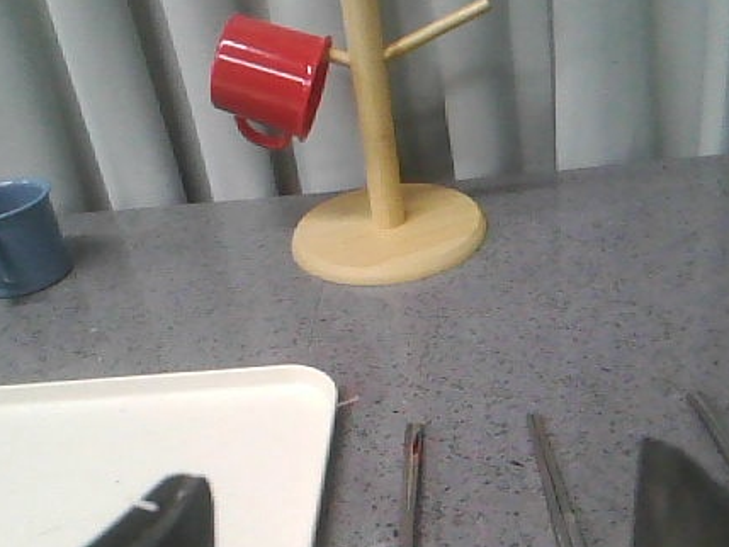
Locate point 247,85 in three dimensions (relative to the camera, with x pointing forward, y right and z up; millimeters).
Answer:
(564, -77, 124)

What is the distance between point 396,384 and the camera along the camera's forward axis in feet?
1.587

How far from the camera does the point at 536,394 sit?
1.497 ft

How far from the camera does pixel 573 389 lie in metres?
0.456

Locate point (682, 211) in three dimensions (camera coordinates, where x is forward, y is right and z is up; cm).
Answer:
(61.9, 23.8, 4.7)

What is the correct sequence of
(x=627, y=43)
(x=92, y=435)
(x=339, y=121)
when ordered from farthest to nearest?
(x=339, y=121)
(x=627, y=43)
(x=92, y=435)

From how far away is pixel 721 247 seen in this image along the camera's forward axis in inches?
22.25

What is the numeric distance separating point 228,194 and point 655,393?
442 millimetres

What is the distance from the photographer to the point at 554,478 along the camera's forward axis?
1.298ft

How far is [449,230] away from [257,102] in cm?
16.4

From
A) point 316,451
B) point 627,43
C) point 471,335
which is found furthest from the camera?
point 627,43

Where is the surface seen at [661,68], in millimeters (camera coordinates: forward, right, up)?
(683, 244, 168)

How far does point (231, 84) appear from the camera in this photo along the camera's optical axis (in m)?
0.567

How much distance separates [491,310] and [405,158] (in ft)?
0.807

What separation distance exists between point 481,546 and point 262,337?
0.744 feet

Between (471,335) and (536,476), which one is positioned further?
(471,335)

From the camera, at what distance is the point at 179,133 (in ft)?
2.467

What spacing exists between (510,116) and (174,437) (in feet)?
1.321

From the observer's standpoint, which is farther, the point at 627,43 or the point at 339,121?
the point at 339,121

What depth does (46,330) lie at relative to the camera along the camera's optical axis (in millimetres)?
592

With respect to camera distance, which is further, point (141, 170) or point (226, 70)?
point (141, 170)

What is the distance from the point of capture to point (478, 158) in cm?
72.1

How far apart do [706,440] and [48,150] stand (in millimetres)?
600
